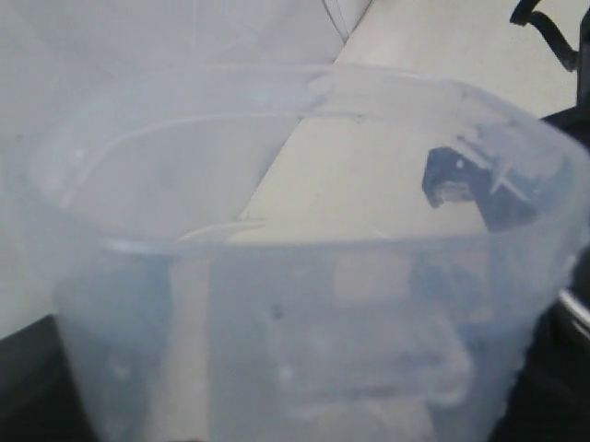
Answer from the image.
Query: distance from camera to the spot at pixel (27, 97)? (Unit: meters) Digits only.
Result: 0.387
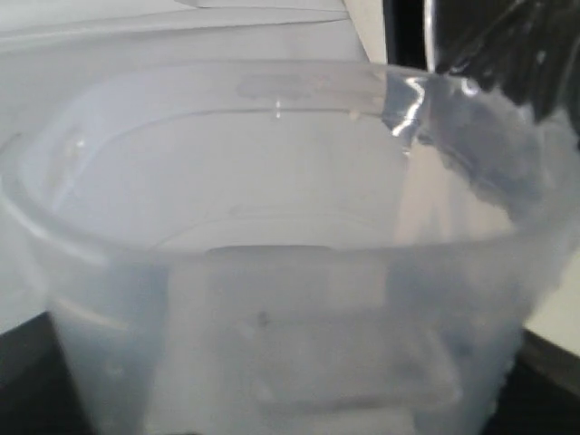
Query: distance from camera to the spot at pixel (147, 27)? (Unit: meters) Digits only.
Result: 0.963
